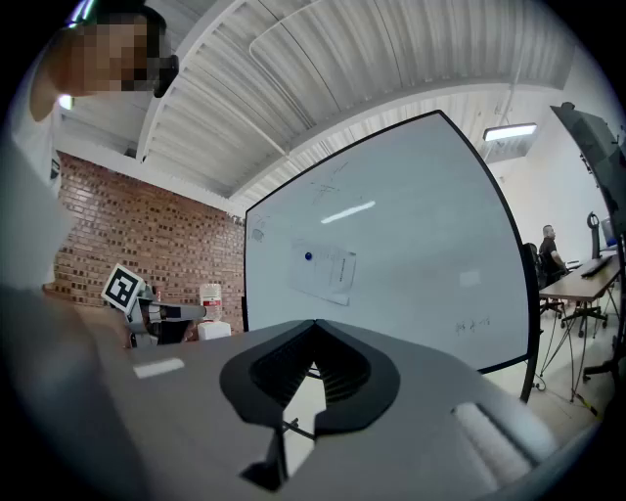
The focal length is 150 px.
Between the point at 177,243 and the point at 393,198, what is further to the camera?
the point at 177,243

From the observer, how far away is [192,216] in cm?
166.1

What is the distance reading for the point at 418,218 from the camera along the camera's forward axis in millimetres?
371

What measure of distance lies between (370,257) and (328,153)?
1638 mm

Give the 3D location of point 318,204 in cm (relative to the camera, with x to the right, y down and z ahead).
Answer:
(1.7, -18.3, 60.0)

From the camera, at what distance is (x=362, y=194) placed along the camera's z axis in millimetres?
491

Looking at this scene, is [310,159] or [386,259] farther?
[310,159]

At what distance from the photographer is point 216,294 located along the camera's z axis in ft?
4.861

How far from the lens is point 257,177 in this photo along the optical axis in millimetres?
1812

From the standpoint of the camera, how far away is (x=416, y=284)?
0.350 meters

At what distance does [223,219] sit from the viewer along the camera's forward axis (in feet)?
6.872

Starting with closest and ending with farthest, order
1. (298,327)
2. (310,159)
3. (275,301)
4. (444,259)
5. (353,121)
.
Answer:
(298,327) → (444,259) → (275,301) → (353,121) → (310,159)

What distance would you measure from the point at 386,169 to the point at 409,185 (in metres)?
0.101

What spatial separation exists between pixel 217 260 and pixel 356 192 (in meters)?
2.116

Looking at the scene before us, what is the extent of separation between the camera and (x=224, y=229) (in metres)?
2.087

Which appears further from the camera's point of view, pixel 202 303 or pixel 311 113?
pixel 202 303

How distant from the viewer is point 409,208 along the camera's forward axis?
390 mm

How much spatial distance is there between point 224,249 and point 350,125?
225.4cm

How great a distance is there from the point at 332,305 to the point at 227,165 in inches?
84.45

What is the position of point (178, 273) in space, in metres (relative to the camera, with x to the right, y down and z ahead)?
(-1.633, 0.308, 1.395)

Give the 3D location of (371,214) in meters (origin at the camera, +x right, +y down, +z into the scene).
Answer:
(0.188, -0.109, 0.462)

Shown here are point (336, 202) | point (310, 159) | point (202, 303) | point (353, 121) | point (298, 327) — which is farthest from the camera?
point (310, 159)

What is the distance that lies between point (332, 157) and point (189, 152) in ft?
6.207
